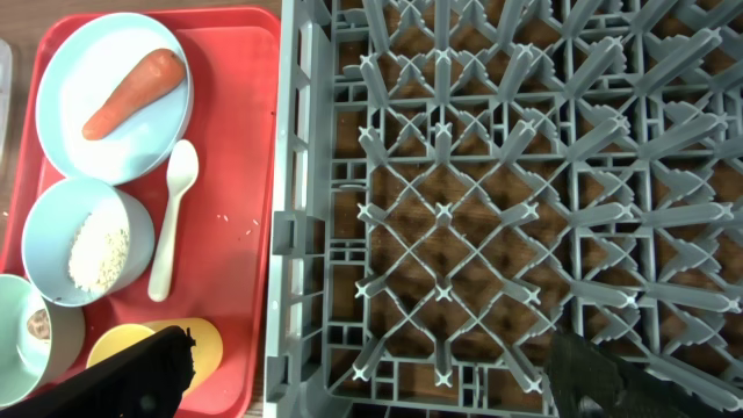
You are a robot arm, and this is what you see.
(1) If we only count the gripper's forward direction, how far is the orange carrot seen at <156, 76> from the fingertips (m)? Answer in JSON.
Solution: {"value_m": 0.310}
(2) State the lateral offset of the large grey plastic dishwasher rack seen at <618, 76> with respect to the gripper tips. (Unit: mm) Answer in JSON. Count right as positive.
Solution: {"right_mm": 202}
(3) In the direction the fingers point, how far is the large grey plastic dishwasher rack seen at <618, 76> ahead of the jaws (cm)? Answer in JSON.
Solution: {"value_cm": 25.1}
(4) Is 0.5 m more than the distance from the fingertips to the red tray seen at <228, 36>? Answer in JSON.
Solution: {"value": true}
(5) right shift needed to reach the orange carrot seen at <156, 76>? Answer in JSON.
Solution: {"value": false}
